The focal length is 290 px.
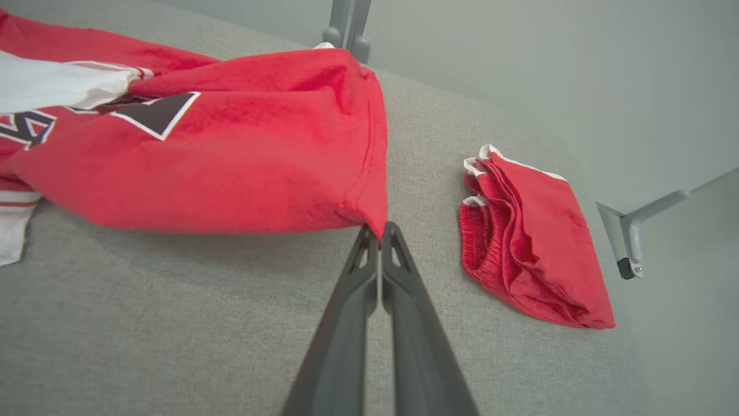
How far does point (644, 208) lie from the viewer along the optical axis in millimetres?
853

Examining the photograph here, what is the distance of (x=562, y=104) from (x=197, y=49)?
0.772 m

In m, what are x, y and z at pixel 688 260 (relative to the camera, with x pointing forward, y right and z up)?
(0.890, 1.058, -0.174)

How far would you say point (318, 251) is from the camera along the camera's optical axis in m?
0.240

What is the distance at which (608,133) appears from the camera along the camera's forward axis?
0.721 metres

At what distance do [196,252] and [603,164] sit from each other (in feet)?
3.305

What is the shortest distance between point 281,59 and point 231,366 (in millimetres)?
242

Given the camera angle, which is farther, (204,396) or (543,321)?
(543,321)

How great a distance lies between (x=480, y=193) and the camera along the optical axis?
0.303 m

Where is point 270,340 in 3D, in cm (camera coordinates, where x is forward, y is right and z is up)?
(20.4, -7.1, -9.6)

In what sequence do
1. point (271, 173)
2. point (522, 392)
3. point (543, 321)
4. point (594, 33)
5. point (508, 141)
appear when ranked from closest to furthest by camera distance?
point (271, 173) → point (522, 392) → point (543, 321) → point (508, 141) → point (594, 33)

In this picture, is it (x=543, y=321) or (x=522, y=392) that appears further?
(x=543, y=321)

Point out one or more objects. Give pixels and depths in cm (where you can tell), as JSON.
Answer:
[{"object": "folded red garment", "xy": [531, 231], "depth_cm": 24.6}, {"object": "hem", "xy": [378, 222]}]

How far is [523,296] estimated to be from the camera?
264mm

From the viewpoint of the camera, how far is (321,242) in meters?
0.243

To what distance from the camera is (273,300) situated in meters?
0.214

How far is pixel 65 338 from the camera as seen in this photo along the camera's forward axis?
172 mm

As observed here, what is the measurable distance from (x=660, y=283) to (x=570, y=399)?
907 millimetres
